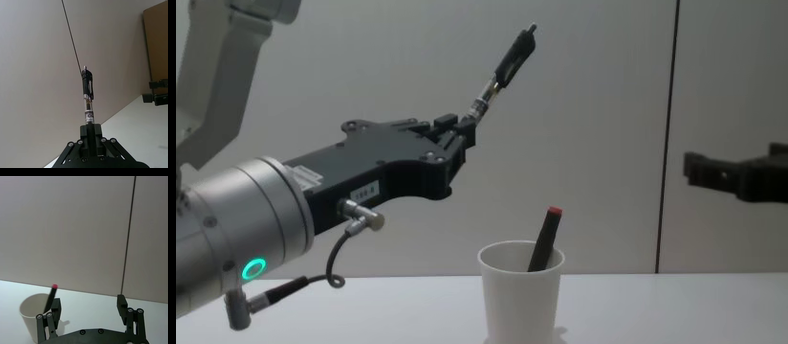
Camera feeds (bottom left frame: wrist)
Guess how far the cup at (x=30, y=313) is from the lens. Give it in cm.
It's 37.6 cm away.
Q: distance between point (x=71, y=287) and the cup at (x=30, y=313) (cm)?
Roughly 24.0 cm.
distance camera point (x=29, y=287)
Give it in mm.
The depth is 569 mm.
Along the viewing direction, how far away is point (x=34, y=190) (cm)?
The depth is 46.6 cm.
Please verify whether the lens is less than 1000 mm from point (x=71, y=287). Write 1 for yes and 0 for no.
1
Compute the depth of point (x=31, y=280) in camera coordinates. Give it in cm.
Roughly 63.7 cm from the viewpoint.
